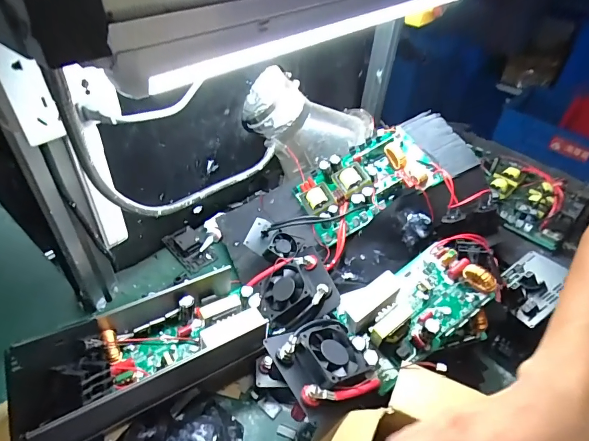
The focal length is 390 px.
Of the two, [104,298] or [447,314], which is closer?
[447,314]

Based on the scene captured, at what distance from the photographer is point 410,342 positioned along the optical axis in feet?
1.452

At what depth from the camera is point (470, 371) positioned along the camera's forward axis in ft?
1.692

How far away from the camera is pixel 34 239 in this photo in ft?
2.214

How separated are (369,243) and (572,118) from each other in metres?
1.320

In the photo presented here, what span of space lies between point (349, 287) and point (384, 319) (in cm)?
11.4

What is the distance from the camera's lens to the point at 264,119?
0.659 m

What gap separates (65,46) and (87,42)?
0.70 inches

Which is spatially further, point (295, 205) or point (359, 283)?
point (295, 205)

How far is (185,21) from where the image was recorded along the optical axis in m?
0.256

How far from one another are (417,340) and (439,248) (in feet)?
0.409

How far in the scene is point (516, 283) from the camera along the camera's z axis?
21.17 inches

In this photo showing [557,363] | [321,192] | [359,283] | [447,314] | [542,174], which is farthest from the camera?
[542,174]

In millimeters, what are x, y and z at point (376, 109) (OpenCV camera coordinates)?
(214, -289, 1003)

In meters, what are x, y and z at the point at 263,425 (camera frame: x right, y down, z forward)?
(-0.037, 0.241, 0.453)

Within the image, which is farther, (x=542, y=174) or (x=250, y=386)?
(x=542, y=174)

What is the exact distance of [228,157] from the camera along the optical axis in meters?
0.674

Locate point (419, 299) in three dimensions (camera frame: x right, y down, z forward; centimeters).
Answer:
(15.3, 9.6, 47.0)

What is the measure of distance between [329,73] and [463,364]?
643 millimetres

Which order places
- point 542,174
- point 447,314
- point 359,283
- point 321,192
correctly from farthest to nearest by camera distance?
1. point 542,174
2. point 321,192
3. point 359,283
4. point 447,314

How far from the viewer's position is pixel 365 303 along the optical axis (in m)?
0.498

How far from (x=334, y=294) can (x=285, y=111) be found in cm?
40.0

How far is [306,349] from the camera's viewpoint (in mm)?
390
